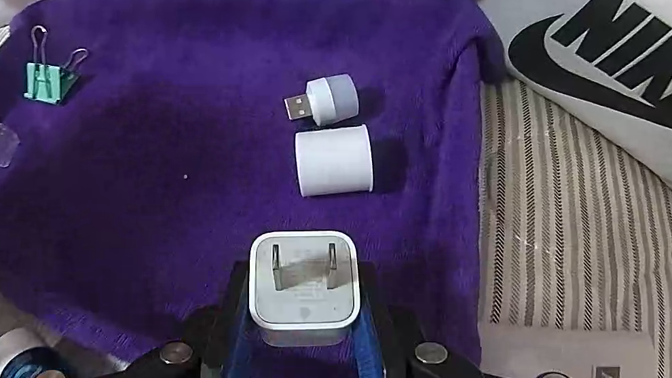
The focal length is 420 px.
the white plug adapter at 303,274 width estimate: 2.7 cm
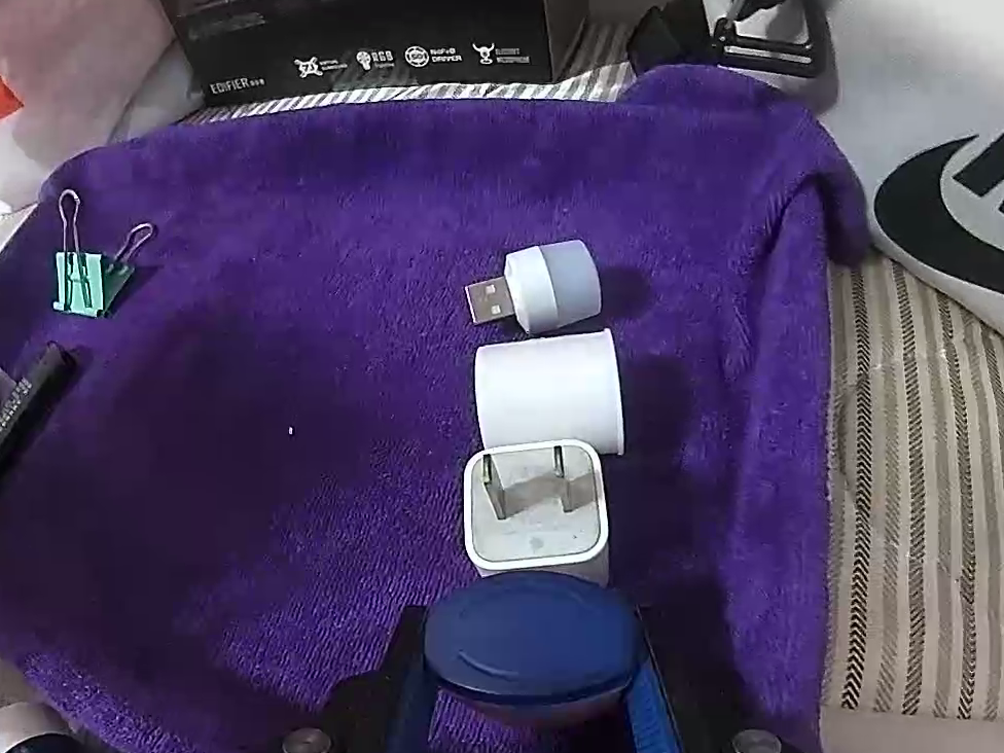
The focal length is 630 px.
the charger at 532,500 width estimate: 2.7 cm
